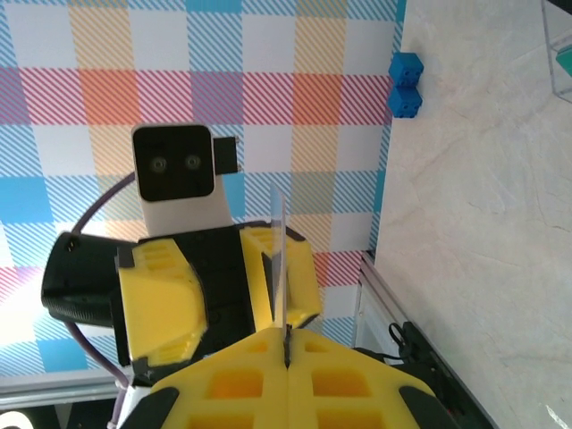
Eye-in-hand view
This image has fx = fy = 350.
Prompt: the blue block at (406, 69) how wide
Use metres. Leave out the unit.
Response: 0.046

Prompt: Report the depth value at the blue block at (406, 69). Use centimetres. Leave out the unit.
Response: 49.0

